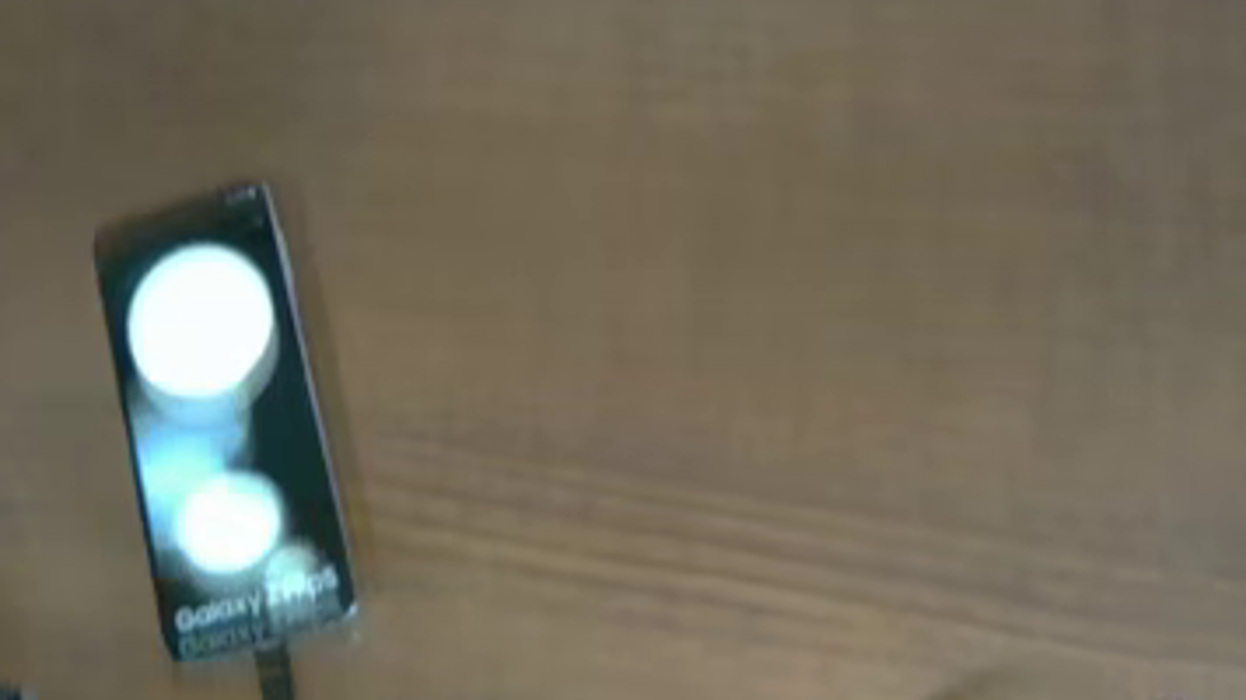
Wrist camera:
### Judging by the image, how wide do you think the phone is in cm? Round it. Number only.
7

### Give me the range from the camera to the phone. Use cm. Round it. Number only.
39

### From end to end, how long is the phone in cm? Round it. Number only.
17

